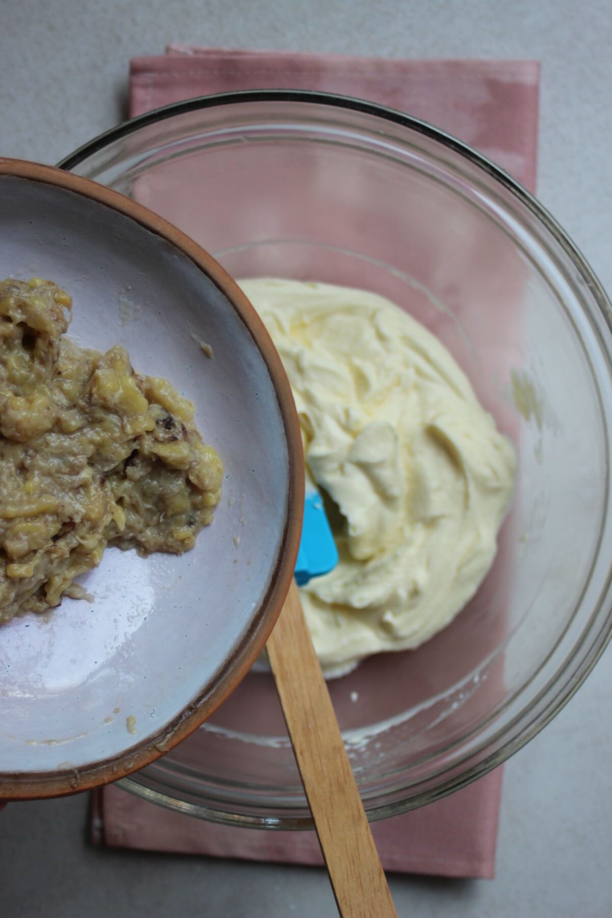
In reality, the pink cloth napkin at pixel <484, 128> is 14 cm wide.
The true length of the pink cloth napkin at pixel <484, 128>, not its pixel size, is 30 cm.
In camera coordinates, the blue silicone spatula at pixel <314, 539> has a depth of 34 cm.
